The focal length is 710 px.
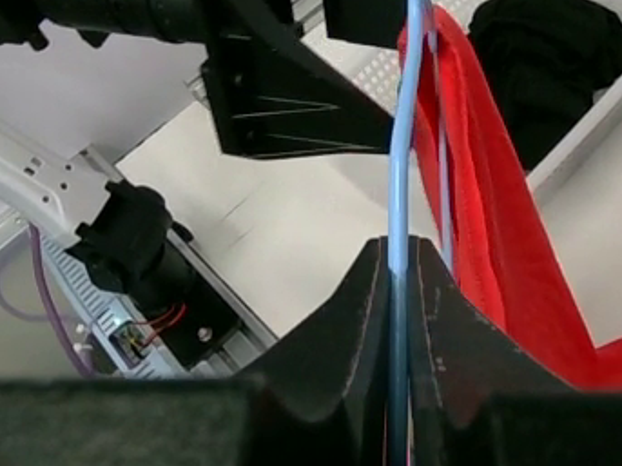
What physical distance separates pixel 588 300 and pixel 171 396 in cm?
60.8

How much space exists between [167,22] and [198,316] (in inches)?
17.73

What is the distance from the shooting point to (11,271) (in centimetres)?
89.3

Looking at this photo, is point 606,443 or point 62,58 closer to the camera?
point 606,443

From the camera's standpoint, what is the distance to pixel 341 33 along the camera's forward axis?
15.37 inches

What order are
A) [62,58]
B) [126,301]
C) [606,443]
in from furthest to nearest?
[62,58] → [126,301] → [606,443]

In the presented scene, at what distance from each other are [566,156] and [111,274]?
0.41m

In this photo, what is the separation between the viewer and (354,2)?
373 mm

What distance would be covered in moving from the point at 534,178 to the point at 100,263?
1.263 feet

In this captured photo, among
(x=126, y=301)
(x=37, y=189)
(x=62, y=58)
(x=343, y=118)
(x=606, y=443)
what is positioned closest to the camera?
(x=606, y=443)

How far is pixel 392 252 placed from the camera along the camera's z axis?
4.99 inches

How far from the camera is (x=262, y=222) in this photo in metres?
0.79

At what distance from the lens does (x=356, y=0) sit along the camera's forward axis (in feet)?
1.22

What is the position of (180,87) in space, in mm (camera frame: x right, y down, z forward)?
(-179, -204, 1006)

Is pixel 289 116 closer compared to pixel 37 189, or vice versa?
pixel 289 116

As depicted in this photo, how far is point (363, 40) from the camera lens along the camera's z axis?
15.24 inches

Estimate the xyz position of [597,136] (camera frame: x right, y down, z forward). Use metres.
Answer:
(0.269, -0.089, 0.631)

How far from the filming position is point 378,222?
724 millimetres

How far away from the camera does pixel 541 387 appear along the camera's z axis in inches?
2.97

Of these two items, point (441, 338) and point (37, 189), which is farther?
point (37, 189)

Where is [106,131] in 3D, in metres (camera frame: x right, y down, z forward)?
(-0.272, -0.138, 0.985)

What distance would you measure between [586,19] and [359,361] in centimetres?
60.0

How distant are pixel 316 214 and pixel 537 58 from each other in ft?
0.93
